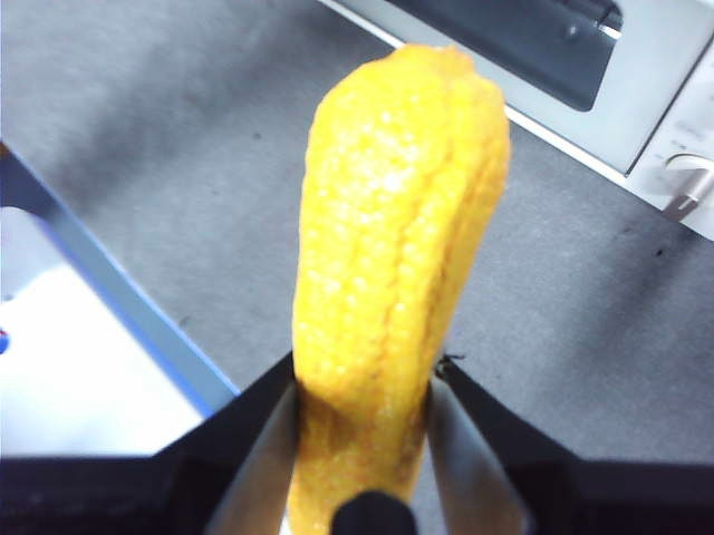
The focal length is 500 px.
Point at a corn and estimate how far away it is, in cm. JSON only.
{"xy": [396, 246], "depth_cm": 8.9}
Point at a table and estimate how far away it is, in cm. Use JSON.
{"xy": [167, 146], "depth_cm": 43.0}
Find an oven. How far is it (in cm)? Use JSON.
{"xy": [658, 101], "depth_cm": 23.4}
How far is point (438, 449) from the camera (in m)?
0.11
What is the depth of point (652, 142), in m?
0.26
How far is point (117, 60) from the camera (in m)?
0.47
